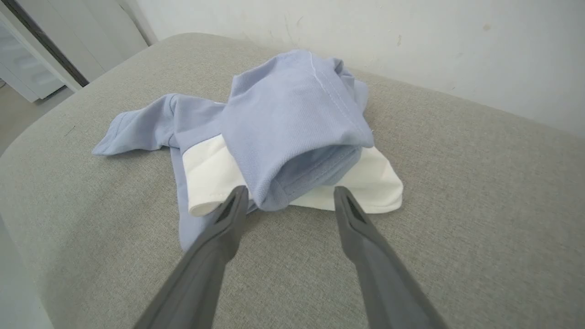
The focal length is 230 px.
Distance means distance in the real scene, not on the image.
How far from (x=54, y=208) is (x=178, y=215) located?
0.581ft

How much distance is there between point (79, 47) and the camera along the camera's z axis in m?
0.762

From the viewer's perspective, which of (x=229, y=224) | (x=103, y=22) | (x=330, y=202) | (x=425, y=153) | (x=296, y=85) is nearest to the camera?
(x=229, y=224)

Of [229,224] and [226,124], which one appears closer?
[229,224]

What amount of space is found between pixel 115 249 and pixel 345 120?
0.804 ft

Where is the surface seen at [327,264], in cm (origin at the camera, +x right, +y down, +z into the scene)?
(2.9, 7.9, 17.6)

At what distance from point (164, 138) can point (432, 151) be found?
0.969 feet

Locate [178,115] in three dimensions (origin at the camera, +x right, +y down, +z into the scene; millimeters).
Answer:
(-121, -52, 243)

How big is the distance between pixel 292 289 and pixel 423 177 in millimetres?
156

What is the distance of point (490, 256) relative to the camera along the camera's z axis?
6.56 inches

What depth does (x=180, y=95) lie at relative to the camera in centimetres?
26.3

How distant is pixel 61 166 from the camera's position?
297mm

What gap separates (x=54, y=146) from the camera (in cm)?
32.8

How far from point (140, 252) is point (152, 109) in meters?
0.159

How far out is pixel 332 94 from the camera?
15.6 centimetres

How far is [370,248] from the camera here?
0.244 feet

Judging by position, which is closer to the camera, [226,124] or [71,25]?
[226,124]

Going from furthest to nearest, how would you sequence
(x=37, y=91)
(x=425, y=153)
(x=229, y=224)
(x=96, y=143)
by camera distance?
(x=37, y=91), (x=96, y=143), (x=425, y=153), (x=229, y=224)

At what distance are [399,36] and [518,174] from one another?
31.3 centimetres

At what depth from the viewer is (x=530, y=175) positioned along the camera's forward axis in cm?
20.8

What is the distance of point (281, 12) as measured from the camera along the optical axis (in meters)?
0.516

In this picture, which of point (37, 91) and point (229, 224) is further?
point (37, 91)

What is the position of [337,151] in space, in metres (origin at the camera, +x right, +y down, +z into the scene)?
(0.031, -0.008, 0.149)
